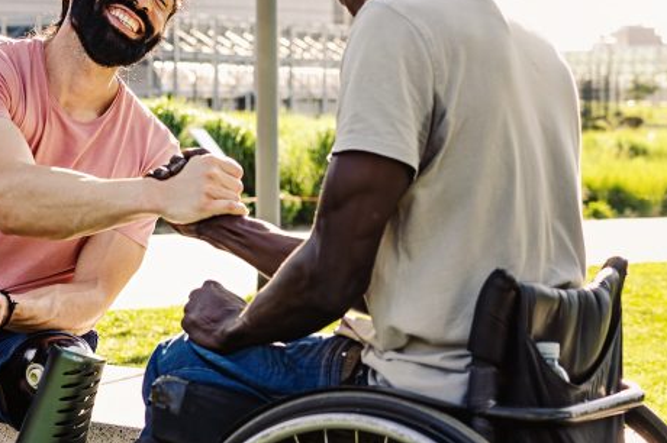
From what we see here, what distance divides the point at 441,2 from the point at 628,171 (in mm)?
19129

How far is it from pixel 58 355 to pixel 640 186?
17.5m

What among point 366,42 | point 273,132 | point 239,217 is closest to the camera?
point 366,42

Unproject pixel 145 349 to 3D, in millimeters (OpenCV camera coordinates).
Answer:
(-787, 538, 6923)

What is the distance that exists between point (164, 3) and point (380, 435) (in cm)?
165

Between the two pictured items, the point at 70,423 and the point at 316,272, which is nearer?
the point at 316,272

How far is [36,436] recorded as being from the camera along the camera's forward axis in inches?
137

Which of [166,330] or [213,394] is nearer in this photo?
[213,394]

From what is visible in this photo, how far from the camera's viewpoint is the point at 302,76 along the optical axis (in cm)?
5269

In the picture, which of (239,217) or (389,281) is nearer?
(389,281)

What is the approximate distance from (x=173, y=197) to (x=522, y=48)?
867 mm

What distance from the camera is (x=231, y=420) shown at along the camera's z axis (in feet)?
9.46

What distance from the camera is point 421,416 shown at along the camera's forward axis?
254cm

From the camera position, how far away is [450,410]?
8.64 ft

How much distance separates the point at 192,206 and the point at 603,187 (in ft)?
57.3

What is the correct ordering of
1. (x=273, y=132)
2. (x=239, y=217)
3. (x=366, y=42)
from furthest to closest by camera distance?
(x=273, y=132) > (x=239, y=217) > (x=366, y=42)

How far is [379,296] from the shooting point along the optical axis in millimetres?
2768

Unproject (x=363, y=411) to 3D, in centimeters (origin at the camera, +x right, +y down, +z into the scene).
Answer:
(5, 30, 259)

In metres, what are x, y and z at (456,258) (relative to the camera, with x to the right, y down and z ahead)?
(0.20, 0.06, 2.68)

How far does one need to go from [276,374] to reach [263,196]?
12.3ft

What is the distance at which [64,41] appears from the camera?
3926mm

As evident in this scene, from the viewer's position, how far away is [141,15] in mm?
3902

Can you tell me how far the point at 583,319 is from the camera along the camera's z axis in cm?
270
